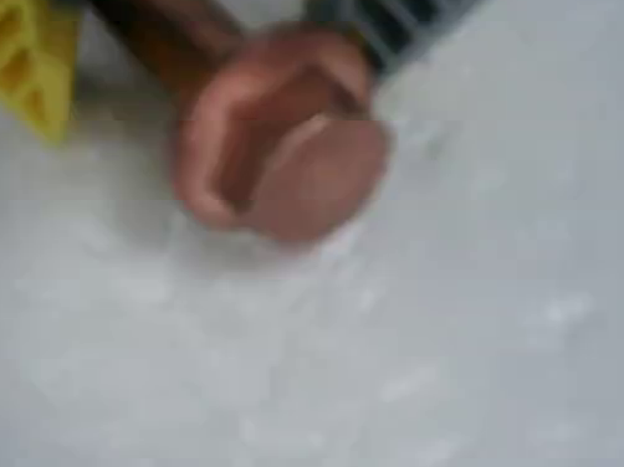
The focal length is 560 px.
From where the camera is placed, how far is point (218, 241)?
12.6cm

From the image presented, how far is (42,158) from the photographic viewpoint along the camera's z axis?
11.2 cm

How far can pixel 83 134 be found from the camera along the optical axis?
4.40 inches

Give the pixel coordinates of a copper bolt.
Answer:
[287, 153]

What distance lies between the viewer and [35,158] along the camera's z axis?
4.39 inches

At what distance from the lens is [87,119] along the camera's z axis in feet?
0.36

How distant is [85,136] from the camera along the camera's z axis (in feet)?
0.37
